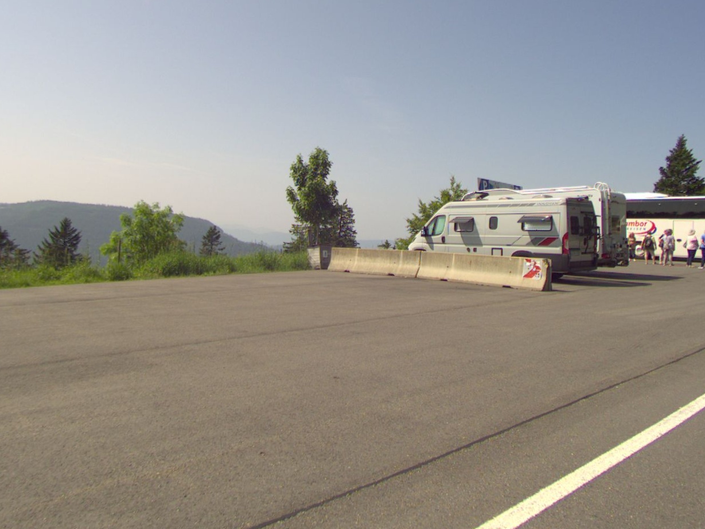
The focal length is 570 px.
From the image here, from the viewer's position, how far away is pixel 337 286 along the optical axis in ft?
47.7

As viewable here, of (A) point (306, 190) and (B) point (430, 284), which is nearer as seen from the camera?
(B) point (430, 284)

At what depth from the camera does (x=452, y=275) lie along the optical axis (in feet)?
55.1

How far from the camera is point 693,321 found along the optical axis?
10.2 metres

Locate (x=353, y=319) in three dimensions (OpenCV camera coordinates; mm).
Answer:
(-5, 855, 9446)

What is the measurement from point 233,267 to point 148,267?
289 cm

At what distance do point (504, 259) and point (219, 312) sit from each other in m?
8.95

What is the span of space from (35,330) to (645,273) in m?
20.0

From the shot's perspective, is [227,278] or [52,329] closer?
[52,329]

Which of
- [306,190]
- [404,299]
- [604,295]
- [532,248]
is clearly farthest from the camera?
[306,190]

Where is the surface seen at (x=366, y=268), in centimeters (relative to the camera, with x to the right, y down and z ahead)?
(46, 12, 1924)

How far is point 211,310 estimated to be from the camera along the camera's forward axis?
9.97 metres

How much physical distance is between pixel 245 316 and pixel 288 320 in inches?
31.0

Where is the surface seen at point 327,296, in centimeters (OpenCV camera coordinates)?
(-56, 66, 1231)

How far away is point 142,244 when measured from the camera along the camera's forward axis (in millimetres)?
24650

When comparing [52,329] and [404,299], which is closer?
[52,329]

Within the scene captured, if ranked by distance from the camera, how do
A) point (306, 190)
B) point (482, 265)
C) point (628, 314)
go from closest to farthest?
point (628, 314) < point (482, 265) < point (306, 190)

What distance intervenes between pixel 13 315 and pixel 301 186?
15.2m

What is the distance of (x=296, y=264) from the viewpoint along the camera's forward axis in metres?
21.2

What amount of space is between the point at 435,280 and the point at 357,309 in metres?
6.51

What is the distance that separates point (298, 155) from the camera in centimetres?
2326

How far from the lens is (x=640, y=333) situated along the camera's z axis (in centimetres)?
867

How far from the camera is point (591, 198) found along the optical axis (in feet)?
58.3
